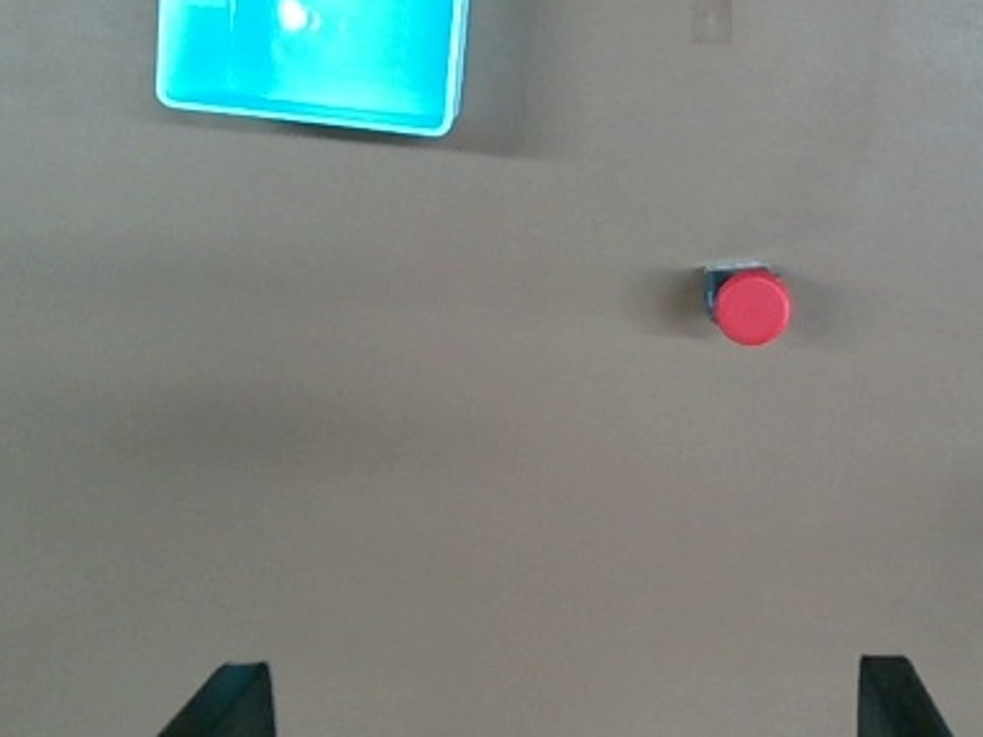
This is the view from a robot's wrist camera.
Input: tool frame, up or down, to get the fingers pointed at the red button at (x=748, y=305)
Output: The gripper should go up.
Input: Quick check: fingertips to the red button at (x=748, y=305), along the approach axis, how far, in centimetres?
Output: Close to 35.3 centimetres.
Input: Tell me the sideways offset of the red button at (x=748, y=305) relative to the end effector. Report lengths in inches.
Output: Close to 2.7 inches to the right.
